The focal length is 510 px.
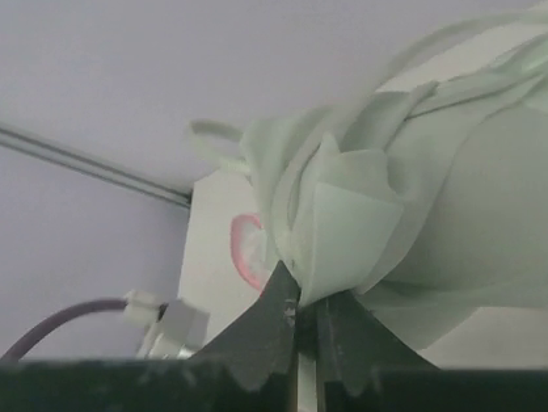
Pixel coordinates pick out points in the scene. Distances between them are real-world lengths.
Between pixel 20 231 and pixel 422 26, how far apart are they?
0.684m

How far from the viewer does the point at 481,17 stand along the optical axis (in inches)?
20.38

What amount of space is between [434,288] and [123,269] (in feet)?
2.812

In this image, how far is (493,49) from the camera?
527 mm

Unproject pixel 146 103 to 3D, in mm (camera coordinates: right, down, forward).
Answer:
(-181, -147, 745)

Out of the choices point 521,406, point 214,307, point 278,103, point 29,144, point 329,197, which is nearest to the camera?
point 521,406

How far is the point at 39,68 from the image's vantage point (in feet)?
2.262

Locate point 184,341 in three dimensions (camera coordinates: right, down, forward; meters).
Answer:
(-0.045, 0.069, 0.264)

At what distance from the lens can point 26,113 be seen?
31.54 inches

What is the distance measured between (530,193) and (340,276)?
68 mm

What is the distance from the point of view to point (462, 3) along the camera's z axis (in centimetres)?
51.4

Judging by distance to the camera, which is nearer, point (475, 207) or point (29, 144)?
point (475, 207)

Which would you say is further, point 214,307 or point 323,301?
point 214,307

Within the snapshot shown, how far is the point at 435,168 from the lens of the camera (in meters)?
0.138

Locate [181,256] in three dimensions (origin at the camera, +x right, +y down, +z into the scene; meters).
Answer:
(-0.180, 0.100, 1.025)

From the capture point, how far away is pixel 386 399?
33 mm

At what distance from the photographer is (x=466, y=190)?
0.140 m

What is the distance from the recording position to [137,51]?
2.097 feet

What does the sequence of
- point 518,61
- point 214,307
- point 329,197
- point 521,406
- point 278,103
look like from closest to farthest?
point 521,406 → point 329,197 → point 518,61 → point 278,103 → point 214,307

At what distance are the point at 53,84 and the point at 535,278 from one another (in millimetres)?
713

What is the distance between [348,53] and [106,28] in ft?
0.926

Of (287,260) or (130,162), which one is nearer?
(287,260)

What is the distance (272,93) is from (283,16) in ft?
0.494
